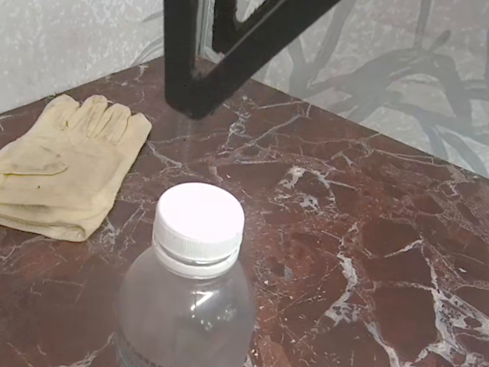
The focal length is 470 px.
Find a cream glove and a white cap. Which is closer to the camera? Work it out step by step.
Cream glove: pixel (50, 183), depth ≈ 49.0 cm
White cap: pixel (199, 215), depth ≈ 20.5 cm
Comparison: 20.5 < 49.0
Closer to the camera: white cap
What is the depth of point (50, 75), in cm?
67.4
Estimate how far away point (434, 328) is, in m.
0.400
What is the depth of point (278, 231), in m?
0.476
